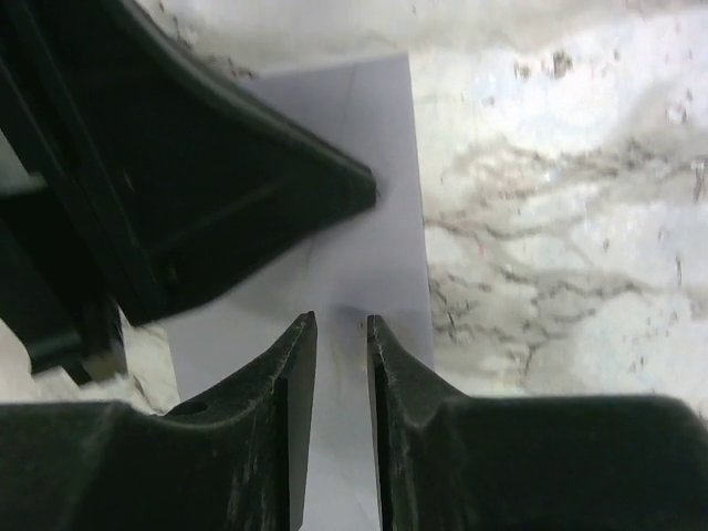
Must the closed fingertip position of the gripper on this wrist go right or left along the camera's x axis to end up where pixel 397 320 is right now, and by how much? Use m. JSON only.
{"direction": "right", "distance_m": 0.021}

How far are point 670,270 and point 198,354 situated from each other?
0.19m

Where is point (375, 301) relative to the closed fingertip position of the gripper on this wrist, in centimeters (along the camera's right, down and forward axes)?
(1.3, -0.7, 1.9)

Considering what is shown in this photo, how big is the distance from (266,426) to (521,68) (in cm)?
13.9

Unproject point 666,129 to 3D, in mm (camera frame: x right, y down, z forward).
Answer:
(104, -47, 144)

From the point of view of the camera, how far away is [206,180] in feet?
0.36

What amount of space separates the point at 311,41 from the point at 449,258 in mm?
93

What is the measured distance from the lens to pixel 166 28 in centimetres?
16.1

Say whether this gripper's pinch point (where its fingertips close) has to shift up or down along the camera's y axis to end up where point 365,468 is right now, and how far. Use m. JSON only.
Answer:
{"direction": "down", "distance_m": 0.064}

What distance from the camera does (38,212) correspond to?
0.08 meters

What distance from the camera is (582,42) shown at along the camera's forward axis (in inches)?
5.61

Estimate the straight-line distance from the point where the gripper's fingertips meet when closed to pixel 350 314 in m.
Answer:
0.02

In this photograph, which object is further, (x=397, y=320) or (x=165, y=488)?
(x=397, y=320)

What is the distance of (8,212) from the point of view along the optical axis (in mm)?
76

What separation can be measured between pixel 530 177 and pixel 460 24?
0.06m

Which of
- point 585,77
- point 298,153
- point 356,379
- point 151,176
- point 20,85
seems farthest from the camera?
point 356,379

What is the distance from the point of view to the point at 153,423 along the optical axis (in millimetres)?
41

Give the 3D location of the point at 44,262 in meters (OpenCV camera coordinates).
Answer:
(-0.061, -0.001, 0.084)

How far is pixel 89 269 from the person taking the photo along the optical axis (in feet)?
0.33

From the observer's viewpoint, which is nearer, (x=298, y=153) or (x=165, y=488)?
(x=165, y=488)

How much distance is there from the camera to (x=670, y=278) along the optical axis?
0.500ft

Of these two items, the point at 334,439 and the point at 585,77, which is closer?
the point at 585,77

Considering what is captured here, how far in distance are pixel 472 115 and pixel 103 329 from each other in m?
0.13

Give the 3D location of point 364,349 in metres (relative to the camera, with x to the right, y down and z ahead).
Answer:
(0.003, 0.031, 0.168)

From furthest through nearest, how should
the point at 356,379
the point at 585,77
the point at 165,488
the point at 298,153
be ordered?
1. the point at 356,379
2. the point at 585,77
3. the point at 298,153
4. the point at 165,488

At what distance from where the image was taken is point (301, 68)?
156 mm

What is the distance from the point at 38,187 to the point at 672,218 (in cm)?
18.2
